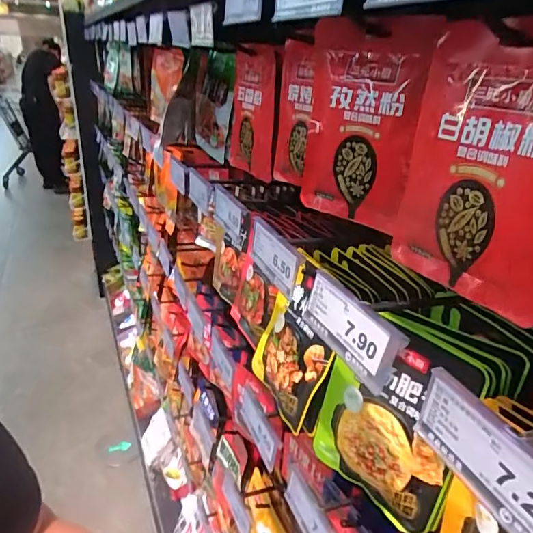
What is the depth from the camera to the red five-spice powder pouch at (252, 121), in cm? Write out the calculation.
Edges: (256, 44), (249, 174)
Actual size across the view ≈ 17.7 cm
Size in pixels = sqrt((256 - 249)^2 + (174 - 44)^2) = 130 px
Focal length ≈ 450 px
Distance from the camera = focal length * actual size / size in pixels = 450 * 17.7 / 130 = 61.3 cm
